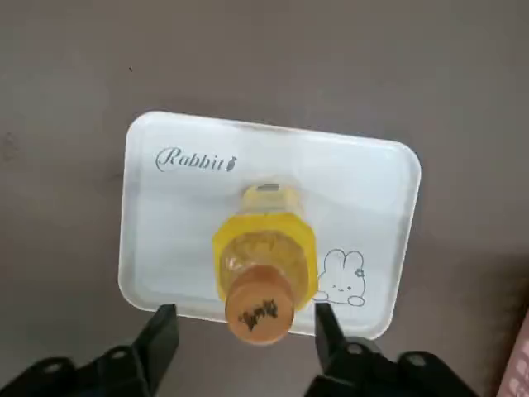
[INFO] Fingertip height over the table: 19.6 cm
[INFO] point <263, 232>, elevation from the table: 16.6 cm
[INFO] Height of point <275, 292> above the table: 20.8 cm
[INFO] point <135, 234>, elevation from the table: 0.0 cm
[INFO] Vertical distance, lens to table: 34.1 cm
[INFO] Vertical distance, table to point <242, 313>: 21.2 cm
